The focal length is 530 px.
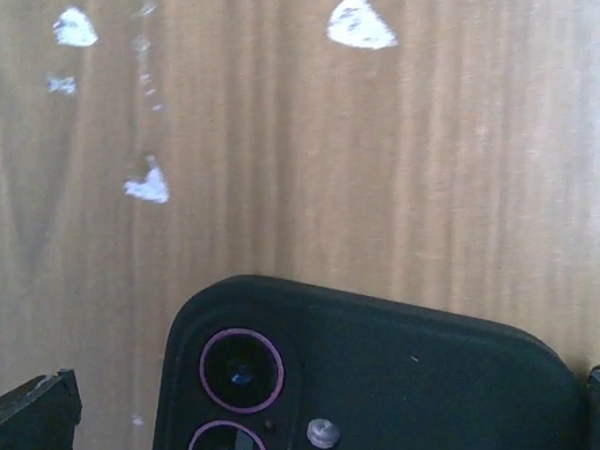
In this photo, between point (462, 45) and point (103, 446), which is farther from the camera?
point (103, 446)

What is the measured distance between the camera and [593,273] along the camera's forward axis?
9.3cm

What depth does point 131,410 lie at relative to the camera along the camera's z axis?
0.380ft

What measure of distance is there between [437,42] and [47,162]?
8.4 centimetres

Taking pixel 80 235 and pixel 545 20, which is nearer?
pixel 545 20

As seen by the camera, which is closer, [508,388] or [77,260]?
[508,388]

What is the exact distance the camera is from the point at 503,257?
0.096 meters

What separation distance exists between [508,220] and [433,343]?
0.026 metres

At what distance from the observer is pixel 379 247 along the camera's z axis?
0.332 ft

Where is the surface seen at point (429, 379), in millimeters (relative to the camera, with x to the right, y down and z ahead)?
(23, 27, 93)

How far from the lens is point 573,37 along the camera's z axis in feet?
0.296

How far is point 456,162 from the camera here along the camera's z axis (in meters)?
0.097

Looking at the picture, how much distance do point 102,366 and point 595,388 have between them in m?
0.097

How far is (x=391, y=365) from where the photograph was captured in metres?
0.094

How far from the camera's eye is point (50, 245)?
0.116 metres

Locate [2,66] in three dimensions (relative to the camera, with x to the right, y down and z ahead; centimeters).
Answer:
(-6.4, -3.4, 11.5)

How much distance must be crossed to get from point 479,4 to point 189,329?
0.080m
